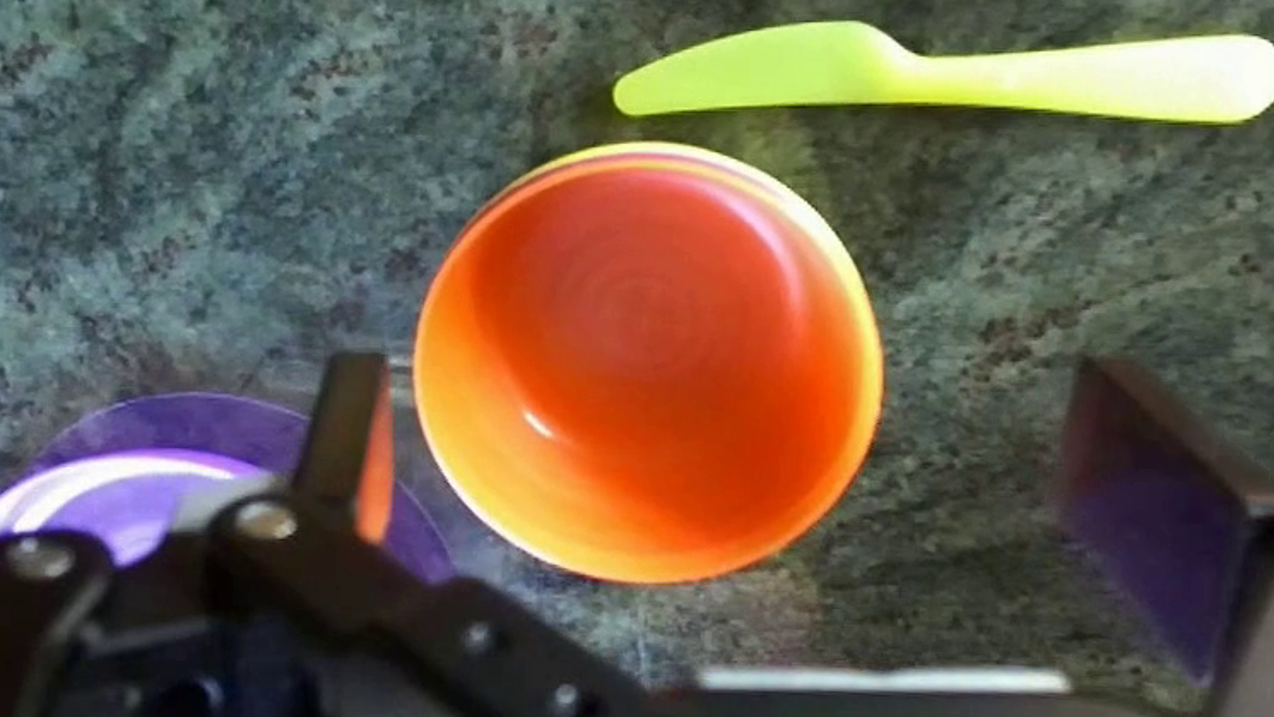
is the round orange plastic bowl @ x=648, y=337 over 0.05 m wide
[A] Yes [B] No
Answer: A
How far is the lime-green plastic knife @ x=799, y=64 from me, looking through this camera?
[A] 0.68 m [B] 0.35 m
Answer: B
What's the depth of the round orange plastic bowl @ x=648, y=337 in this frame?
[A] 0.63 m [B] 1.07 m [C] 1.80 m [D] 0.38 m
Answer: D
